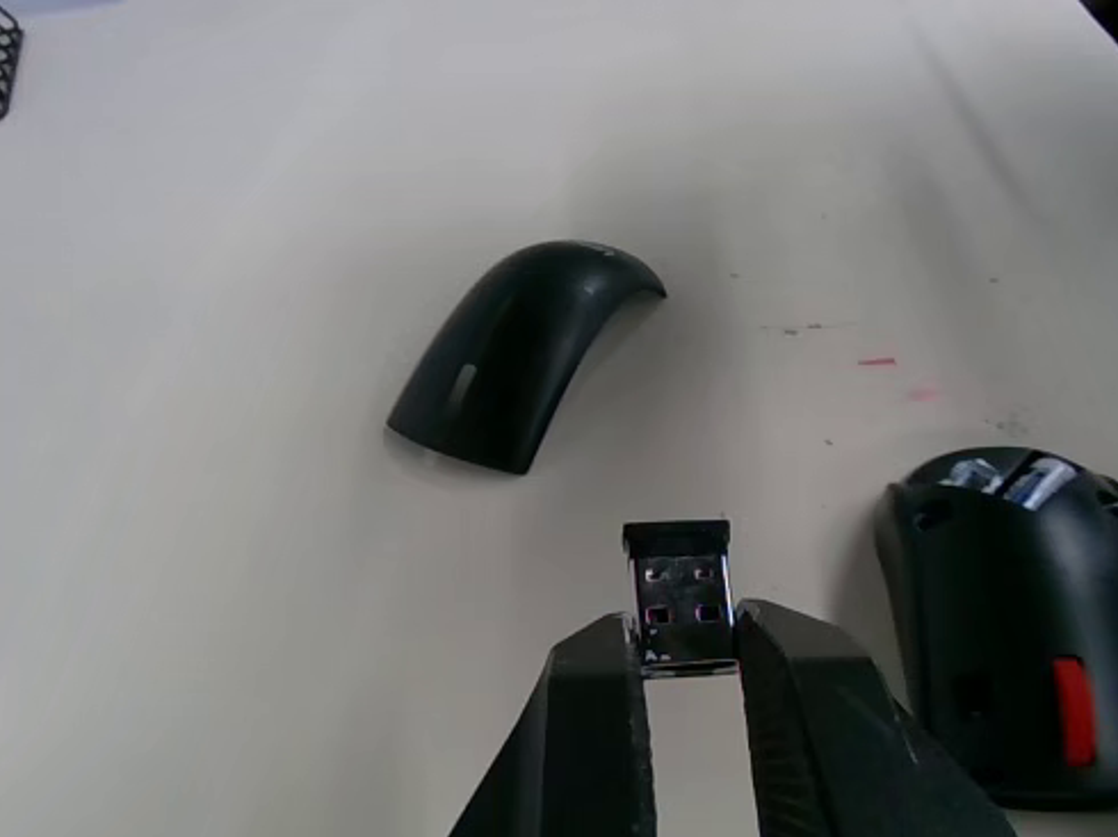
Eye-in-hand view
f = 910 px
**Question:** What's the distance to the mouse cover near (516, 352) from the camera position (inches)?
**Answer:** 11.3 in

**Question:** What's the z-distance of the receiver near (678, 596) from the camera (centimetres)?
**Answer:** 10.9 cm

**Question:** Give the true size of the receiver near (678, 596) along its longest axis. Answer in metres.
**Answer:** 0.019 m

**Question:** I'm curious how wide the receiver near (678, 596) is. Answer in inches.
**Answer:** 0.4 in

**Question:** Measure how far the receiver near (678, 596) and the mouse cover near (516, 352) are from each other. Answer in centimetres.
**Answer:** 19.3 cm

